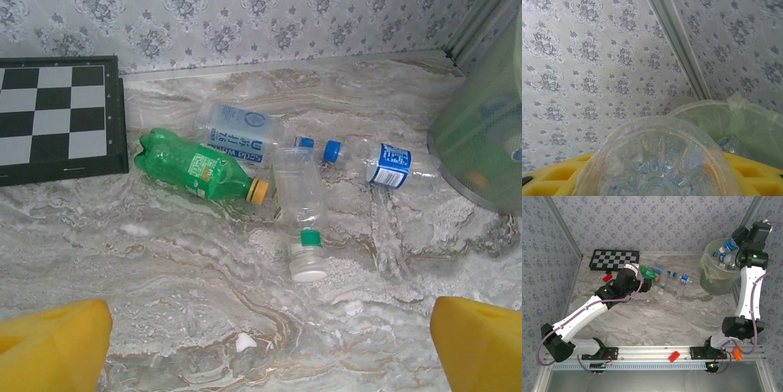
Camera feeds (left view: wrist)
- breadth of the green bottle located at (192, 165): 0.06 m
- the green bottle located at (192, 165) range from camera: 0.37 m
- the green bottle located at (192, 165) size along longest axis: 0.16 m
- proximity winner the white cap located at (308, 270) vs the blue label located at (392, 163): The white cap
